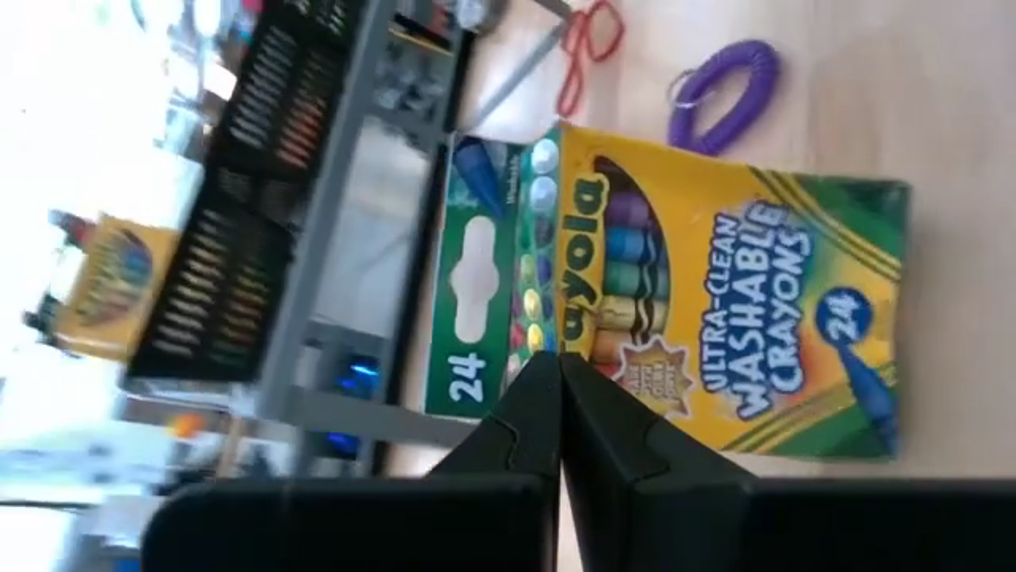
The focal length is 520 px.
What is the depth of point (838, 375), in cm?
12.3
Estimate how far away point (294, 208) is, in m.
0.296
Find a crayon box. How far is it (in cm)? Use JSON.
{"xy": [696, 269], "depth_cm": 11.7}
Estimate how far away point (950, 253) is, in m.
0.132
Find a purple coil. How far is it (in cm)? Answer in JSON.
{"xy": [750, 54], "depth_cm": 20.7}
